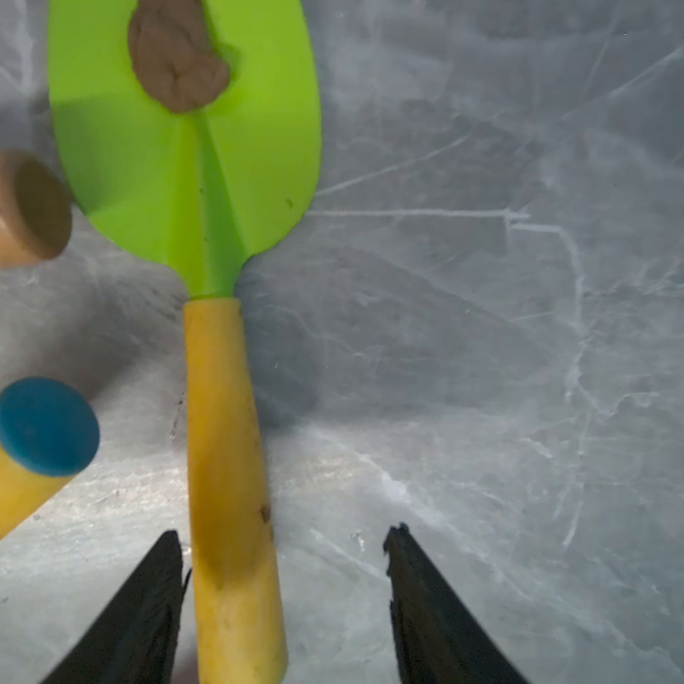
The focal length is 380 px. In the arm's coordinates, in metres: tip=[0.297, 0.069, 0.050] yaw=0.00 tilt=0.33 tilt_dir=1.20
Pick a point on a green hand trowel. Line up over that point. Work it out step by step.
Green hand trowel: pixel (183, 178)
Spot straight below the gripper: (275, 469)
Gap right in the image ≈ -0.028 m
Gap up in the image ≈ 0.089 m
Image right, in the arm's axes = (cos(yaw), sin(yaw)) = (cos(0.00), sin(0.00)) = (1.000, 0.000)
Image up, in the arm's axes = (-sin(yaw), cos(yaw)) = (0.000, 1.000)
Move = gap right × image right + gap up × image up = -0.028 × (1.000, 0.000) + 0.089 × (0.000, 1.000) = (-0.028, 0.089) m
Goal = tip + move = (0.297, 0.069) + (-0.028, 0.089) = (0.269, 0.158) m
Length of the move = √((-0.028)² + 0.089²) = 0.093 m
Lined up already (within 0.02 m)? 0.093 ≥ 0.02, so no
